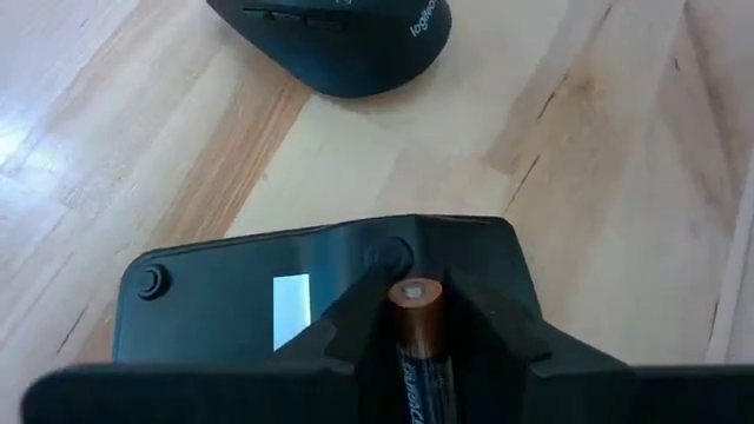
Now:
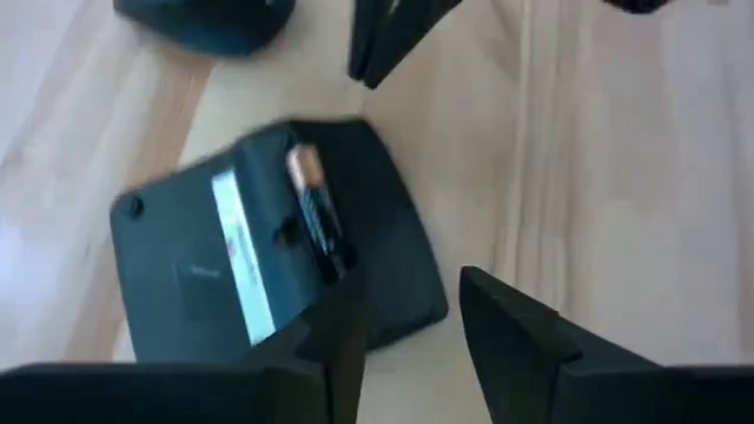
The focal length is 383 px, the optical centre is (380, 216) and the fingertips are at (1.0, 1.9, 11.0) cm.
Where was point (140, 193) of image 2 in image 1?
[168, 260]
